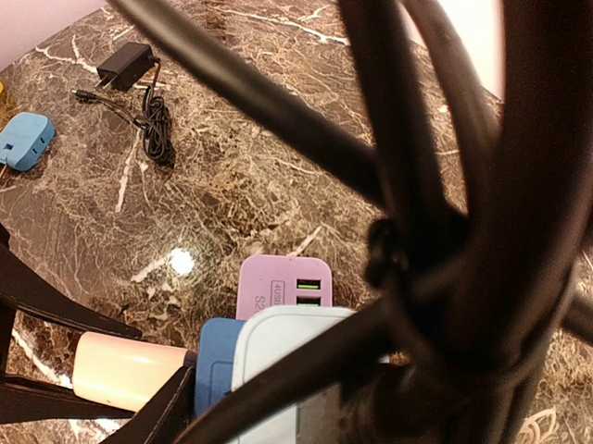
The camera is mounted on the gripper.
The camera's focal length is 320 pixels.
Should the hand be moved left or right to match up with the blue plug at (28, 134)? Answer: left
how far to strafe and how far to raise or lower to aim at the black adapter at (124, 68)
(in metres) Answer: left 0.153, up 0.111
Distance the end effector must still advance to come level with the blue plug at (28, 134)? (in metres) Answer: 0.166
From the fingertips, how far forward (along the gripper axis) is the black adapter at (124, 68)? (in metres) Answer: 0.221
